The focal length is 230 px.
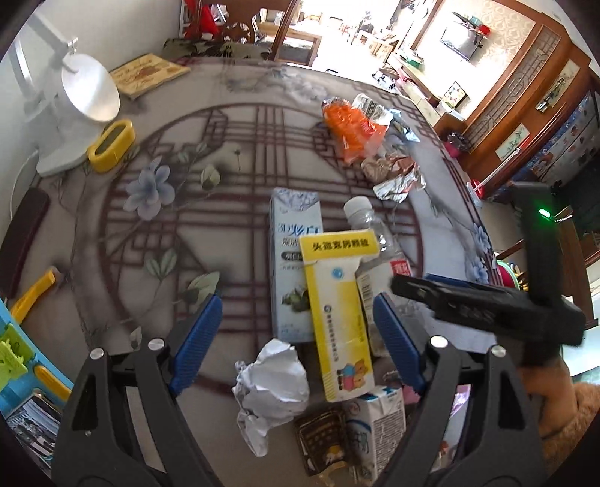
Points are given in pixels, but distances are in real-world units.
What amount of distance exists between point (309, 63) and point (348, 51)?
229.4 centimetres

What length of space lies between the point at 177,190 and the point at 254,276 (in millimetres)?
139

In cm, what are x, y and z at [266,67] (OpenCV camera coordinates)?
(-7.8, -41.1, 45.1)

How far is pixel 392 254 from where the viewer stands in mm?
205

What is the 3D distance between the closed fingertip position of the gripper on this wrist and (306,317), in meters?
0.06

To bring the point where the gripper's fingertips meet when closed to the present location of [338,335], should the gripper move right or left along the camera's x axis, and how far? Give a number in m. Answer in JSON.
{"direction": "right", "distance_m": 0.032}

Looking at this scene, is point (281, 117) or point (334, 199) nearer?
point (334, 199)

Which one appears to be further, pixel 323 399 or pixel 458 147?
pixel 458 147

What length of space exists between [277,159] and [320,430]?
32.8cm

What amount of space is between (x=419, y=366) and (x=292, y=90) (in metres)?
0.49

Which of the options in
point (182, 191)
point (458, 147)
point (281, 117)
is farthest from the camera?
point (458, 147)

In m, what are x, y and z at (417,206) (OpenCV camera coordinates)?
(0.195, -0.048, 0.341)

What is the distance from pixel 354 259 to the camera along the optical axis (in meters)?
0.20

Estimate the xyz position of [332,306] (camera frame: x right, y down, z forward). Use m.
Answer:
(0.027, 0.057, 0.178)

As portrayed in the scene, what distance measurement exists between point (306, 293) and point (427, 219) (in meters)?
0.26

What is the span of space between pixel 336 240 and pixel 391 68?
3.83 meters

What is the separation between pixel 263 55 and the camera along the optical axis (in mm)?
561

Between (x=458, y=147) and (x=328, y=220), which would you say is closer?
(x=328, y=220)

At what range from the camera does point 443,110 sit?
1967mm

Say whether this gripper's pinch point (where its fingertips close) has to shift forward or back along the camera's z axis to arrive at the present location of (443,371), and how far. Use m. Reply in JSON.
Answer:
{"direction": "back", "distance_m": 0.079}

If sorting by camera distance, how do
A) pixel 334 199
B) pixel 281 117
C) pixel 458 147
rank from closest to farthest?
pixel 334 199
pixel 281 117
pixel 458 147

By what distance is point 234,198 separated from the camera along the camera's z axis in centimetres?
26.1

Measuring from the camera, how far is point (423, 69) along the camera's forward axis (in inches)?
98.84

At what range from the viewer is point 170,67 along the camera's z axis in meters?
0.37

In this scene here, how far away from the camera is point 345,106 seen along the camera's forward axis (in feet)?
1.04

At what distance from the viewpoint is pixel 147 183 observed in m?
0.24

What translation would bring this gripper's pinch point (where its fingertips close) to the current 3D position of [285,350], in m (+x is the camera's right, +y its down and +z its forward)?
(-0.009, 0.049, 0.022)
